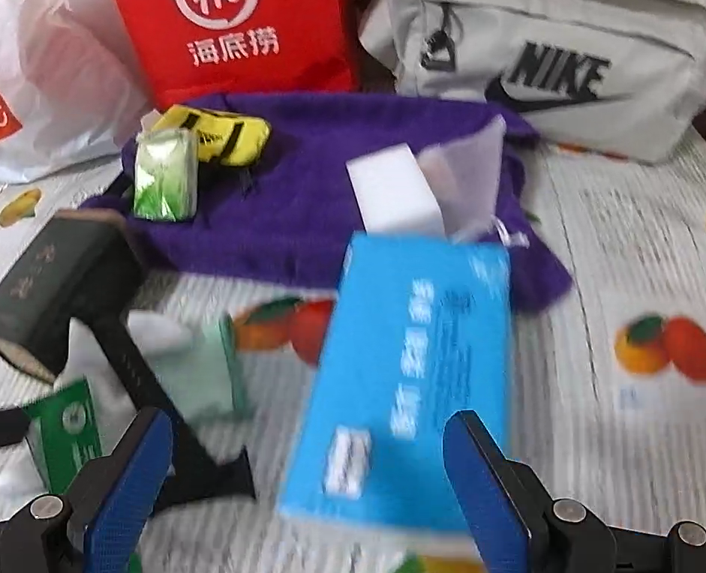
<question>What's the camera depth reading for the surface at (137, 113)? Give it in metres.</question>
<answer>About 0.47 m.</answer>
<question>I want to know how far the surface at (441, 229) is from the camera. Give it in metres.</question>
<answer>About 0.29 m.</answer>
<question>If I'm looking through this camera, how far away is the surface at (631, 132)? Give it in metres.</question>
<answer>About 0.36 m.</answer>
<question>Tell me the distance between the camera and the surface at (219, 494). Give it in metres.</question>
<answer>About 0.22 m.</answer>
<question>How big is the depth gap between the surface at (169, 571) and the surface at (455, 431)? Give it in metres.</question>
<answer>About 0.08 m.</answer>
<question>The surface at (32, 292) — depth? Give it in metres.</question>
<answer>About 0.25 m.</answer>
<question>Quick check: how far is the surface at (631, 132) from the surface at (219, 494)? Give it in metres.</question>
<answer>About 0.44 m.</answer>
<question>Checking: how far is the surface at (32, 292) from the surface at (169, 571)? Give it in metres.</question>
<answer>About 0.19 m.</answer>
